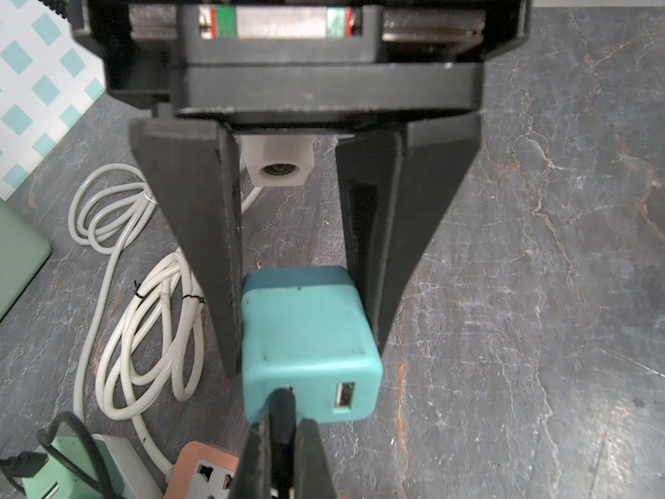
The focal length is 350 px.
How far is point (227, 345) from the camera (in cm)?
10.5
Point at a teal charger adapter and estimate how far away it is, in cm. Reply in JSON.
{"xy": [311, 352], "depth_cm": 10.1}
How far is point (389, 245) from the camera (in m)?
0.097
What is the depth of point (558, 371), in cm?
21.9
